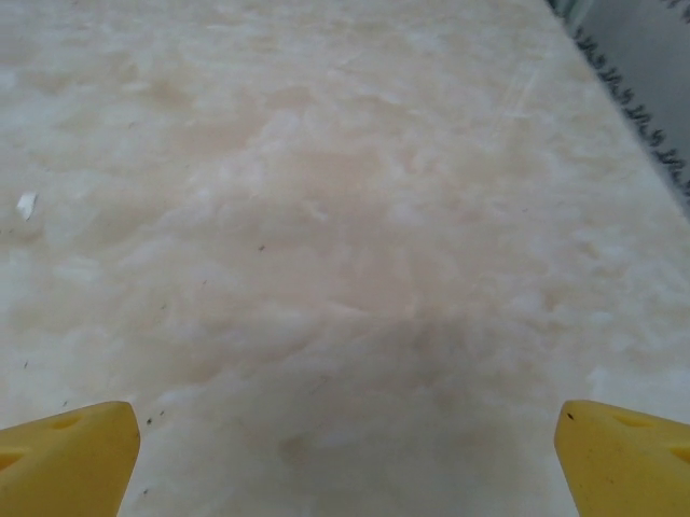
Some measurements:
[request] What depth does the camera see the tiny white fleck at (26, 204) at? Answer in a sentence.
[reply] The camera depth at the tiny white fleck at (26, 204) is 22.1 cm.
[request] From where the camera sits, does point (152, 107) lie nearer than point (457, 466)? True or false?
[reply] False.
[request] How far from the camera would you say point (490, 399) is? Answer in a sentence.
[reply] From where the picture was taken, point (490, 399) is about 18.9 cm away.
